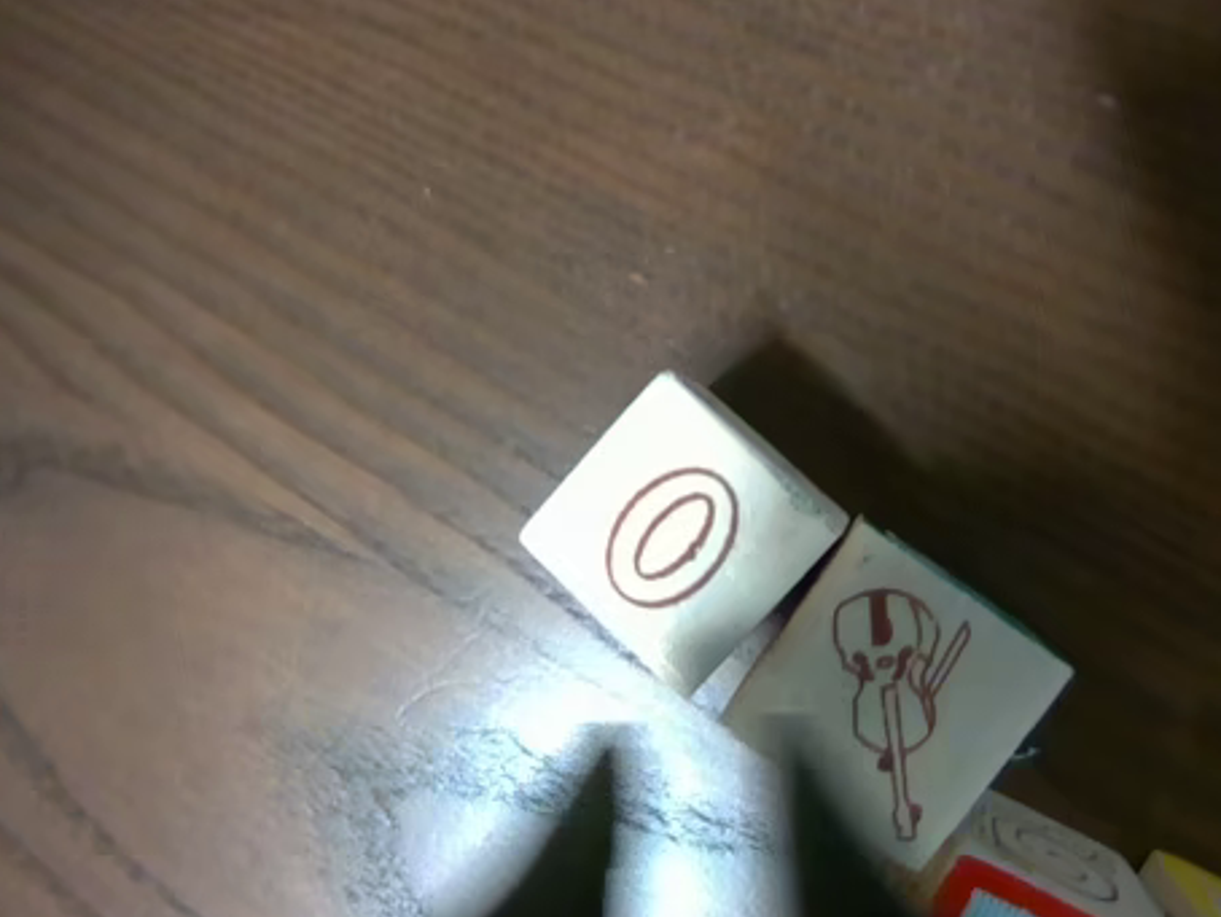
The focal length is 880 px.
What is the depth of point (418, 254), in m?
0.146
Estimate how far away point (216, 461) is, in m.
0.154
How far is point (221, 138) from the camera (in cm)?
15.4
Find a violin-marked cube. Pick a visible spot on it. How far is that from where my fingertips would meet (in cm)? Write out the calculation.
Where the fingertips would meet: at (681, 795), depth ≈ 9.5 cm
Violin-marked cube: at (915, 684), depth ≈ 10.1 cm
Forward = object depth − fingertip depth = 10.1 − 9.5 = 0.6 cm
Right of the fingertips ≈ 2.7 cm
Down from the fingertips ≈ -1.1 cm
Straight-line distance = √(forward² + right² + down²) = √(0.6² + 2.7² + (-1.1)²) = 3.0 cm
